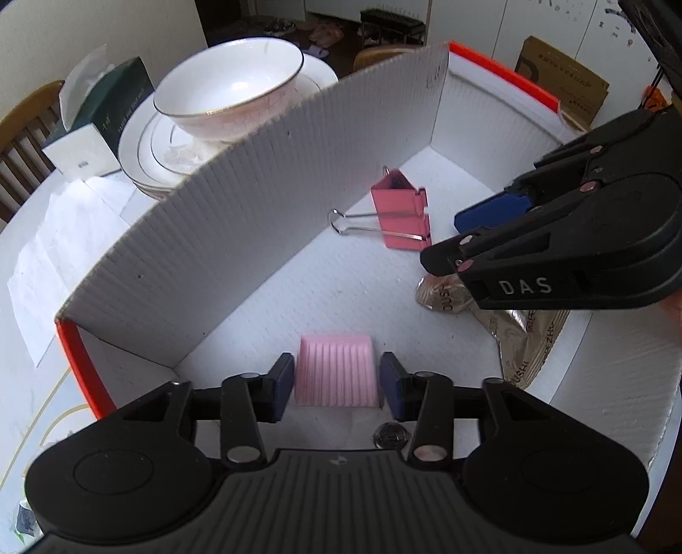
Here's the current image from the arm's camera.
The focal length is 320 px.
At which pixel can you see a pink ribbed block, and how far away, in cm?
(336, 373), 15.8 centimeters

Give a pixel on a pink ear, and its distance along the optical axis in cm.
I'd need a view that shows the pink ear, and this one doesn't.

